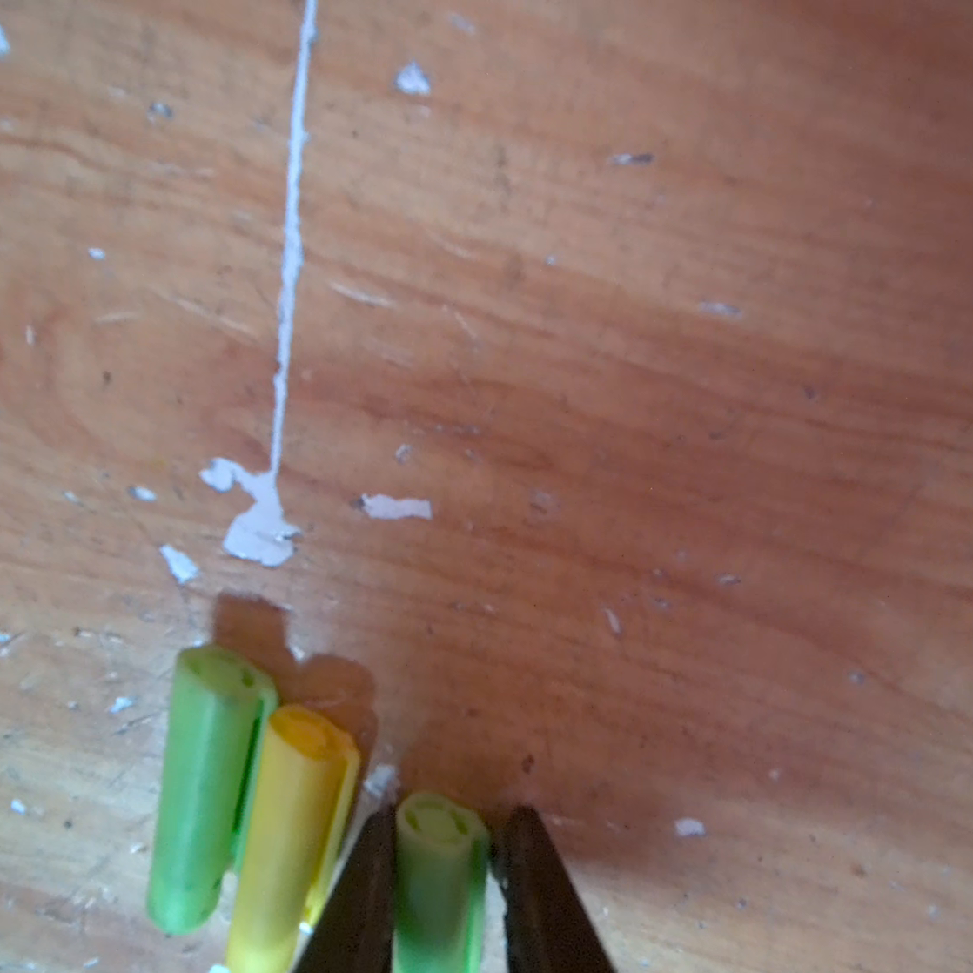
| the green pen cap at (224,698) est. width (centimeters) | 1.3 |
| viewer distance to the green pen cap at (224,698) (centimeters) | 8.3 |
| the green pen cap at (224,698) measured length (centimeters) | 4.2 |
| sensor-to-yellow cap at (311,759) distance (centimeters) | 8.3 |
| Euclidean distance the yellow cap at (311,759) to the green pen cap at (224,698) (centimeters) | 1.5 |
